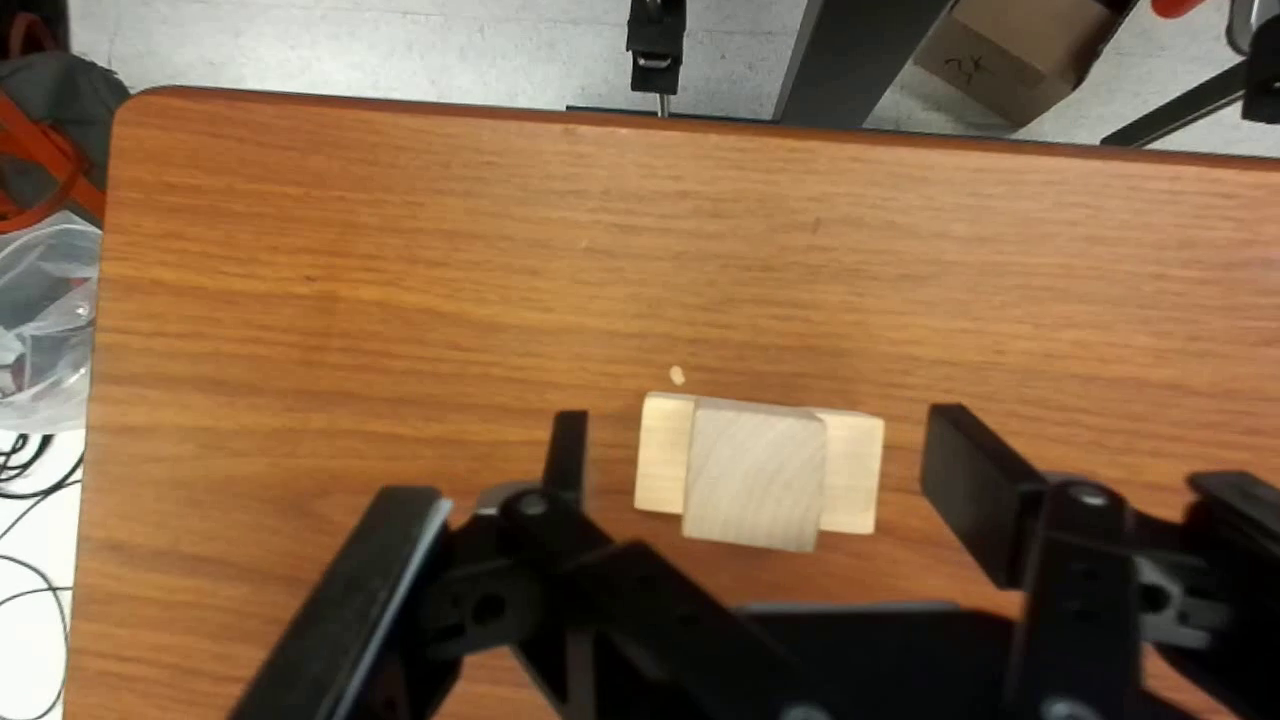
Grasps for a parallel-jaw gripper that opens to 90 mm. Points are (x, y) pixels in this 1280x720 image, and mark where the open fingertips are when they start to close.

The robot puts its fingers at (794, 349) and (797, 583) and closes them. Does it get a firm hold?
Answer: Yes

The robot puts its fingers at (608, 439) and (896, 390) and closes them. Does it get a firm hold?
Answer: Yes

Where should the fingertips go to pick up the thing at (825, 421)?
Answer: [[740, 562], [762, 365]]

